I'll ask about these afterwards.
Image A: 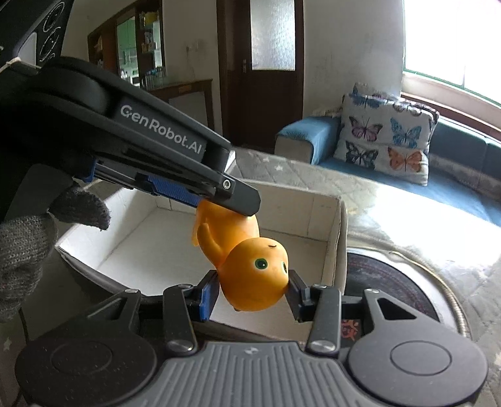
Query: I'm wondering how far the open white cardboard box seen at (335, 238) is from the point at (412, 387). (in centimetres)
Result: The Euclidean distance from the point at (412, 387) to the open white cardboard box seen at (335, 238) measures 19.2 cm.
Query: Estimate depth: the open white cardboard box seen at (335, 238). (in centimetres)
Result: The distance between the lens and the open white cardboard box seen at (335, 238) is 21.9 cm.
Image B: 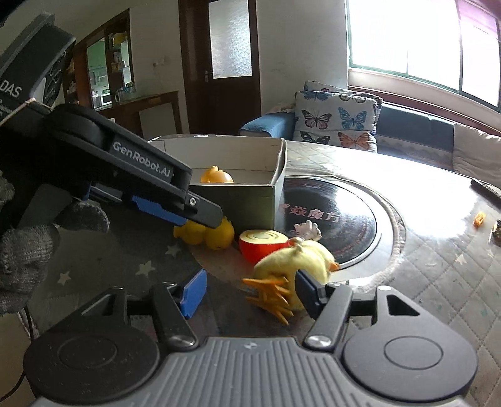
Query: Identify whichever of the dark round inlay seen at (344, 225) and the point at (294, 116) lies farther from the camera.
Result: When the dark round inlay seen at (344, 225) and the point at (294, 116) are compared by camera distance, the farther is the point at (294, 116).
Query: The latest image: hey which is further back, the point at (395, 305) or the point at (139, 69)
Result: Comparing the point at (395, 305) with the point at (139, 69), the object at greater depth is the point at (139, 69).
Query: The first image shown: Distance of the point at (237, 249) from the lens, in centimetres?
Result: The camera sees the point at (237, 249) at a depth of 11.9 cm.
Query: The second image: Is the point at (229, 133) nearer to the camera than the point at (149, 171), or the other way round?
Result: Comparing how far the point at (149, 171) and the point at (229, 133) are from the camera, the nearer is the point at (149, 171).
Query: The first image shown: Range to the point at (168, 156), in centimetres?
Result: The point at (168, 156) sits 7.7 cm from the camera.
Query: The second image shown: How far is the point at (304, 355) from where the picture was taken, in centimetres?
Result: From where the picture was taken, the point at (304, 355) is about 5.1 cm away.
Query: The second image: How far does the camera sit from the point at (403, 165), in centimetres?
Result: Seen from the camera, the point at (403, 165) lies at a depth of 47.3 cm.
